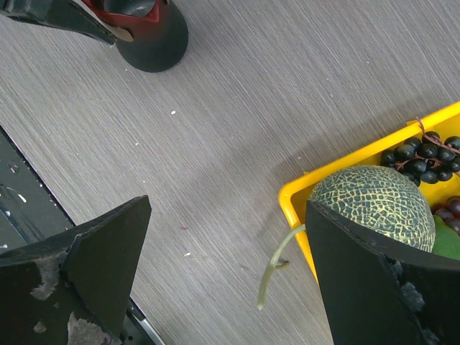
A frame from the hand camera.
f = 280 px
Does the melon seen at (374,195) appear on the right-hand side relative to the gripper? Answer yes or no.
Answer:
yes
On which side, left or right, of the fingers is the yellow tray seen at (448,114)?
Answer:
right
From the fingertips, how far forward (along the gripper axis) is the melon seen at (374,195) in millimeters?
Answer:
roughly 53 millimetres
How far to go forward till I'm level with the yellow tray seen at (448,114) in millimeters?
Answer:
roughly 165 millimetres
